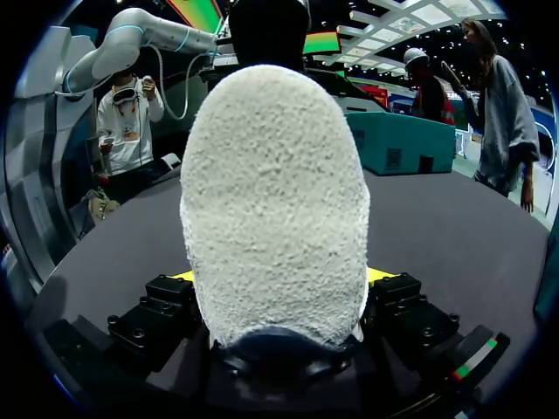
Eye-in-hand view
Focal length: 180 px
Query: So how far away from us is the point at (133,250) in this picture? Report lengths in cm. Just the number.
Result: 17.5
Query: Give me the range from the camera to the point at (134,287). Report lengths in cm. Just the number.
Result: 12.0
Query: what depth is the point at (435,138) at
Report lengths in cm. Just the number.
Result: 33.1
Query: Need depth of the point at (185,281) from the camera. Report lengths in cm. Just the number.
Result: 7.2
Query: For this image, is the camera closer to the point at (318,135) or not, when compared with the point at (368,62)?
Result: Yes.
